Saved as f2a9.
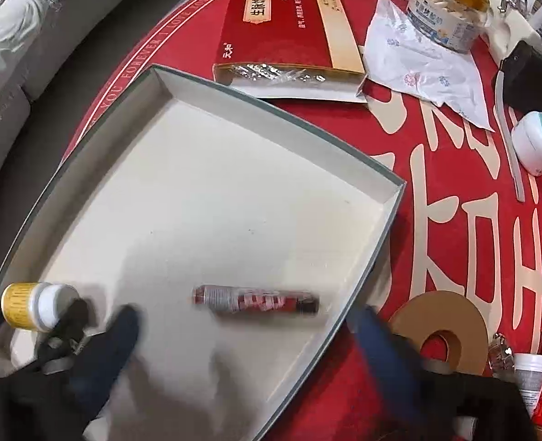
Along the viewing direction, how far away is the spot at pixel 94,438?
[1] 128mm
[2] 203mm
1
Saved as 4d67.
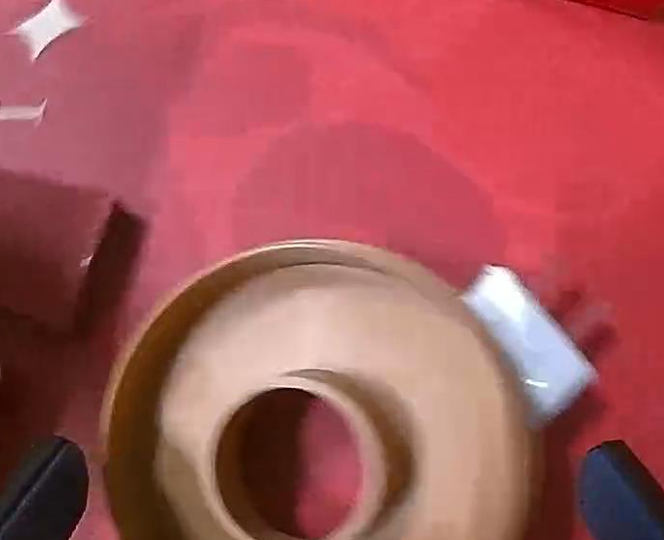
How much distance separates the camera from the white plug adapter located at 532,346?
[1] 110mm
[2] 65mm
1
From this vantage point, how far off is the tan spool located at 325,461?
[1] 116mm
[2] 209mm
1
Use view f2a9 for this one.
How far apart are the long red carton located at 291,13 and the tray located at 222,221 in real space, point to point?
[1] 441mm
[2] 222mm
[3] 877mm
2
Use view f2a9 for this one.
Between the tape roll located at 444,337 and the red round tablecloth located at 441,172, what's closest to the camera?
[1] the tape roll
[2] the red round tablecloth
1
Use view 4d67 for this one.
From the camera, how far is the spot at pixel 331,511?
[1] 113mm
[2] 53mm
1
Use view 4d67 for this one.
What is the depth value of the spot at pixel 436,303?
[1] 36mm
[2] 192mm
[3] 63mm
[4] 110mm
4
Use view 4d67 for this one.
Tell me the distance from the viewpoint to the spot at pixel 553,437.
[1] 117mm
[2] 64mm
1
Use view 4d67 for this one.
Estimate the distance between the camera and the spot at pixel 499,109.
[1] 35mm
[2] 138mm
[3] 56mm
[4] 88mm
2
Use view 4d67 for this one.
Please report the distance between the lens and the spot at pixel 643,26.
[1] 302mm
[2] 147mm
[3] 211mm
2
